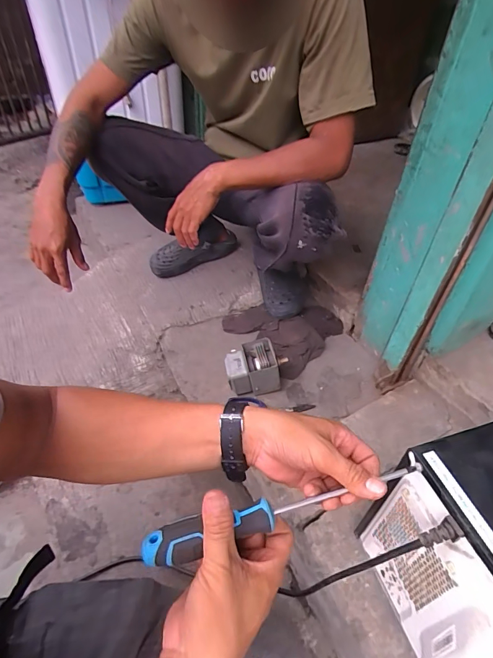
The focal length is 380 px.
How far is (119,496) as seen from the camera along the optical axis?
0.784 meters

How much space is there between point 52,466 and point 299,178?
54.8 centimetres

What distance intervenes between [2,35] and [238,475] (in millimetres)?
2315

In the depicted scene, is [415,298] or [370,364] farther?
[370,364]

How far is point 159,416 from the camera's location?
39.2 centimetres

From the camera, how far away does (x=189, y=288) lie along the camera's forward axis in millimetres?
997

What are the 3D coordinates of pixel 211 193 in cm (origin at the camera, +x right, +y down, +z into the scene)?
(-6.0, -23.2, 64.8)

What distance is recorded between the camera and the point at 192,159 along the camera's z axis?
2.629ft

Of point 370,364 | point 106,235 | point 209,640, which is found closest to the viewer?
point 209,640

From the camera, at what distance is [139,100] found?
1.152 m

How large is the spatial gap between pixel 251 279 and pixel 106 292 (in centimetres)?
40.6

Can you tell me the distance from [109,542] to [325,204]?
72.7cm

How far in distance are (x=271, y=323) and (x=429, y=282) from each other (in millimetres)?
400

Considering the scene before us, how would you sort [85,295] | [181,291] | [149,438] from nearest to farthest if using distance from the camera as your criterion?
[149,438]
[181,291]
[85,295]

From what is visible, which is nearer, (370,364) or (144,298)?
(370,364)

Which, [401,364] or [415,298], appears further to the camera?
[401,364]

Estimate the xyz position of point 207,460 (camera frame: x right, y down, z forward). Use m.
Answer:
(-0.039, 0.133, 0.385)

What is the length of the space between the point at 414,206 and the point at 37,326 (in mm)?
989

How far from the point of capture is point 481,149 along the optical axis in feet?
1.558

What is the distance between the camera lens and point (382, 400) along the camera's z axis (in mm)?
749

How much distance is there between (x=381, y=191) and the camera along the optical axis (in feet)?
4.395

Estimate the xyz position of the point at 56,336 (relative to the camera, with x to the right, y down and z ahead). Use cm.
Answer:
(-50.6, 1.9, 101.0)

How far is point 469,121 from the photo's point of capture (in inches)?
21.57
